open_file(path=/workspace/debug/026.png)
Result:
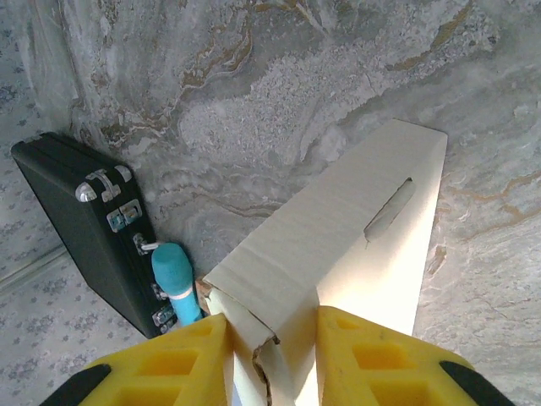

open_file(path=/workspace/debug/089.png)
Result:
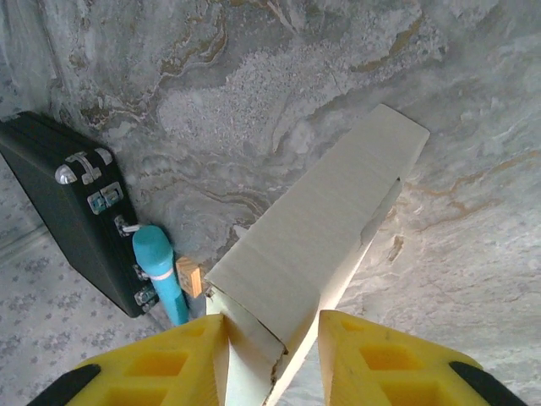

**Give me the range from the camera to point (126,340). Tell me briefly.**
I'd estimate 0.727 m.

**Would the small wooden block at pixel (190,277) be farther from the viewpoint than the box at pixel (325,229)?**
Yes

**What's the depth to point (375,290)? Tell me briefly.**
Roughly 0.244 m from the viewpoint.

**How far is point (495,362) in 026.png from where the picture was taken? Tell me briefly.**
It's about 0.206 m away.

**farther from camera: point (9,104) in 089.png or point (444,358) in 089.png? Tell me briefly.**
Point (9,104) in 089.png is deeper.

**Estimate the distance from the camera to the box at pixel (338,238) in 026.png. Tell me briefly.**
Looks like 0.099 m.

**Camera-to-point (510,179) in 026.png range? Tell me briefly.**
It's about 0.148 m away.

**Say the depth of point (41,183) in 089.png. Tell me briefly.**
Around 0.407 m.

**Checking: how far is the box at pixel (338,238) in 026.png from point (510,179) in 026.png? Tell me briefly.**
Roughly 0.103 m.

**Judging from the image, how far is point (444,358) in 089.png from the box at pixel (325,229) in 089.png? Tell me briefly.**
I'd say 0.048 m.

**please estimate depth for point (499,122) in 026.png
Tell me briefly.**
Point (499,122) in 026.png sits about 0.140 m away.

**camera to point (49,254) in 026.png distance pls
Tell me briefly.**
Its depth is about 0.769 m.

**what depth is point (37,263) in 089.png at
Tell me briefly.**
0.752 m, roughly.

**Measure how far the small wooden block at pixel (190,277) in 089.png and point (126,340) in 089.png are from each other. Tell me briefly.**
My estimate is 0.429 m.

